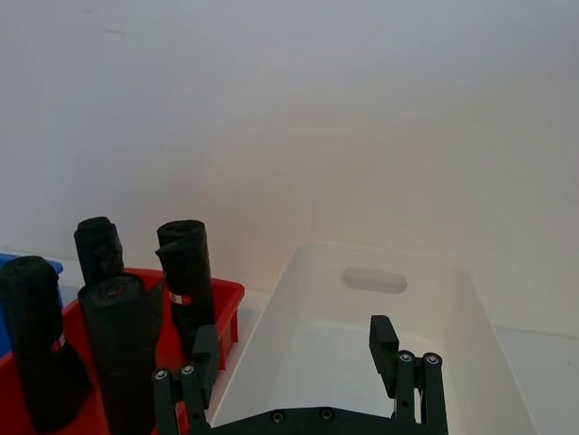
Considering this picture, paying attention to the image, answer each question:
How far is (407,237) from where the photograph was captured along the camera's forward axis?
0.480m

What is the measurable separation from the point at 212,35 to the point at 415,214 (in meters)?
0.329

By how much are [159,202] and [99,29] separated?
237mm

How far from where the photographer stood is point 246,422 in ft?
0.372

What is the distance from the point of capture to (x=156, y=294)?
0.915 feet

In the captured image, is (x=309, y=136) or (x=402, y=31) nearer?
(x=402, y=31)

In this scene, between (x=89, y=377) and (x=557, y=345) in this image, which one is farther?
(x=557, y=345)

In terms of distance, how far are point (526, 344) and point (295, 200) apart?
13.65 inches

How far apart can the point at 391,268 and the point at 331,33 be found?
277 millimetres

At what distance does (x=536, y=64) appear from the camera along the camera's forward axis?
0.379 m

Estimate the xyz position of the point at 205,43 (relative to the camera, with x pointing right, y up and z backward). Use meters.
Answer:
(-0.101, 0.211, -0.445)

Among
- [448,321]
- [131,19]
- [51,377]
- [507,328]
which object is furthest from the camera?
[507,328]

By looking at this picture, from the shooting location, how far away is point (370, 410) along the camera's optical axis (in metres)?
0.370

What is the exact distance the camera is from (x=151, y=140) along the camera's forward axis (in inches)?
20.04

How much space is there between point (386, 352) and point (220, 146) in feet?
1.300

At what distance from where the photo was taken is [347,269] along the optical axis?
1.503 feet

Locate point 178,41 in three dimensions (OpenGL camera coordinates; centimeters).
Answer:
(-13.7, 21.6, -45.1)

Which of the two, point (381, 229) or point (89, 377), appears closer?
point (89, 377)

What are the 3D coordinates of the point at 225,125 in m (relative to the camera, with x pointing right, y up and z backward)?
(-0.083, 0.119, -0.479)

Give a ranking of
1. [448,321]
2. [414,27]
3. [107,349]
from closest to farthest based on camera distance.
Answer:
[107,349], [414,27], [448,321]

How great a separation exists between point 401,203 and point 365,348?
18.2cm

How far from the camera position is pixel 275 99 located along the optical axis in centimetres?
45.2

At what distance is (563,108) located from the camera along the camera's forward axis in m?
0.388
